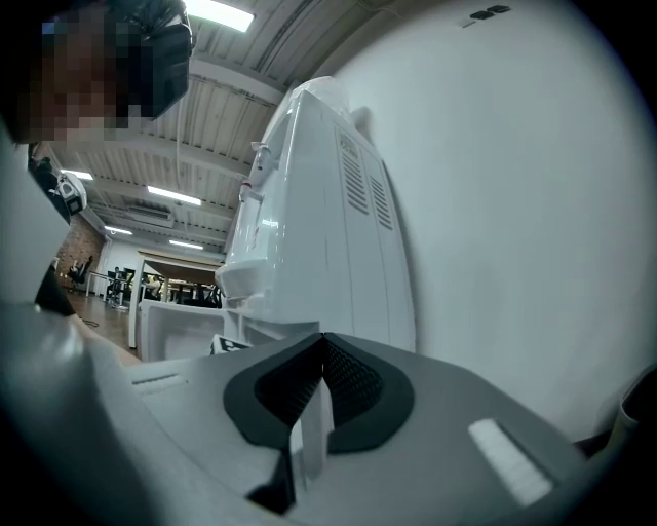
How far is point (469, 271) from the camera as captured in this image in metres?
0.20

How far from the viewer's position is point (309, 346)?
3.49 inches

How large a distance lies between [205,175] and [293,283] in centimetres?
382.4

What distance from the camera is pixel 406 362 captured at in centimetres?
6.5

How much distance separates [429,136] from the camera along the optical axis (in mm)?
286

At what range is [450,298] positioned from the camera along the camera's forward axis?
0.727ft

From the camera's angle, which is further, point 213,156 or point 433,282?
point 213,156

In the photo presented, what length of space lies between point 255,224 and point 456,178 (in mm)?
436

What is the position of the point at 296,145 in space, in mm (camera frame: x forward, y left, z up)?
(163, 35, 136)

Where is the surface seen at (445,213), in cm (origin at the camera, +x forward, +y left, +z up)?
(25.1, -23.3, 8.6)

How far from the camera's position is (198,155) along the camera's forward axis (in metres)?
1.98

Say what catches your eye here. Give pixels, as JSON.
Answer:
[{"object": "water dispenser", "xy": [307, 216]}, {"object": "room wall", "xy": [512, 185]}]

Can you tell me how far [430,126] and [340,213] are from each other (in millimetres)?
396

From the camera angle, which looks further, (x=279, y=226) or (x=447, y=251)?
(x=447, y=251)

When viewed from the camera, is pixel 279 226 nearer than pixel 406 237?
Yes

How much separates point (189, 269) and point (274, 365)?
4.989 feet

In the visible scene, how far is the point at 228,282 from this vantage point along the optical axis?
163 mm

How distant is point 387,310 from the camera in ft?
0.65
